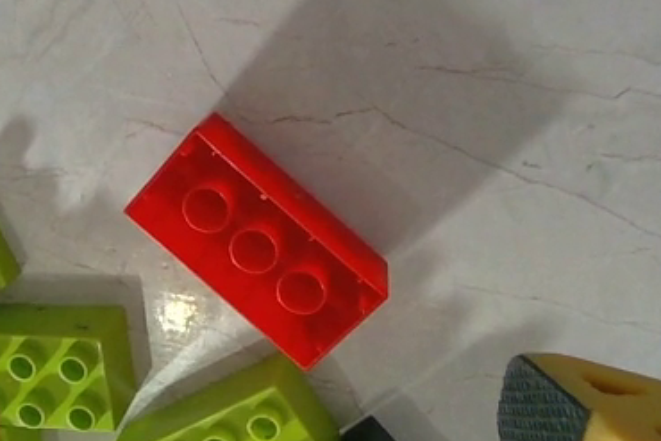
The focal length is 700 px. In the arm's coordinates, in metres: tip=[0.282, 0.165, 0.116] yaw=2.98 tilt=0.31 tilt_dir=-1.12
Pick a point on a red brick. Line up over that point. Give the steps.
Red brick: pixel (258, 240)
Where the gripper would land: (309, 198)
Error right in the picture ~ -0.013 m
Error up in the picture ~ -0.010 m
Picture right, in the arm's axes = (cos(yaw), sin(yaw)) = (cos(2.98), sin(2.98)) = (-0.987, 0.161)
Picture up, in the arm's axes = (-sin(yaw), cos(yaw)) = (-0.161, -0.987)
Move = error right * picture right + error up * picture up = -0.013 * (-0.987, 0.161) + (-0.010) * (-0.161, -0.987) = (0.014, 0.008) m
New position = tip + move = (0.282, 0.165) + (0.014, 0.008) = (0.296, 0.173) m
Distance to move = sqrt(0.014**2 + 0.008**2) = 0.016 m
Lined up before moving (within 0.02 m)? 0.016 < 0.02, so yes
